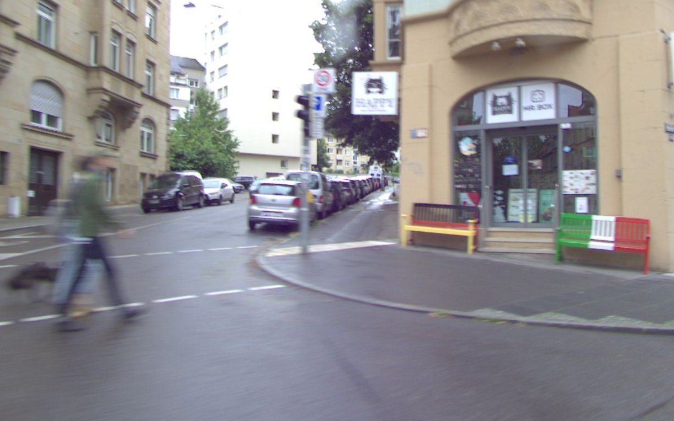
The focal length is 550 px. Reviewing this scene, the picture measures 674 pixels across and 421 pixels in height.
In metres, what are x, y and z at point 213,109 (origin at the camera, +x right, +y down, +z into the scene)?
(-14.47, -11.37, 63.08)

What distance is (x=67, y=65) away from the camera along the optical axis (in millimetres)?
23894

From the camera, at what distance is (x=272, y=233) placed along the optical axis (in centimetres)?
1490

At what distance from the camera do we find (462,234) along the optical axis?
39.2ft

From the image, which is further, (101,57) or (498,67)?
(101,57)

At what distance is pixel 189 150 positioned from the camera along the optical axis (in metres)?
55.5

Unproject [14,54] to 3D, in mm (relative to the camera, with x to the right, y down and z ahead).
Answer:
(-12524, -5823, 20622)

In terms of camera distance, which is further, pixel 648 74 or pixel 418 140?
pixel 418 140

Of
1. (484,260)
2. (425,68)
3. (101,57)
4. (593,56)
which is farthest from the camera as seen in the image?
(101,57)

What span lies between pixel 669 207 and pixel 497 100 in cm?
384

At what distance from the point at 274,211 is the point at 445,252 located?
6065 millimetres

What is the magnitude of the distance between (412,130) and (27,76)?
55.8 ft

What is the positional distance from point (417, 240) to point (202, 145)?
46913 mm

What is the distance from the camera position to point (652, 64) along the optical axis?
10294 millimetres

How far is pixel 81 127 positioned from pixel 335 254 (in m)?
19.5

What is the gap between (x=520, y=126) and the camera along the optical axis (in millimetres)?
12100

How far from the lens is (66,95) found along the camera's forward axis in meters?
23.9

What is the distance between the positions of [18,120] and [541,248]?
19.6 metres

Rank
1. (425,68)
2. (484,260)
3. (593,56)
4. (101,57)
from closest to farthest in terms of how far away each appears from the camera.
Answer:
(484,260) → (593,56) → (425,68) → (101,57)

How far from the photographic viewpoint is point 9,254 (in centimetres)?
1030

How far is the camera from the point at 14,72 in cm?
2066

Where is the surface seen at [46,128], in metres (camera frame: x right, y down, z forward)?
(-12.17, -3.30, 22.44)

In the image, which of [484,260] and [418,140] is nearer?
[484,260]
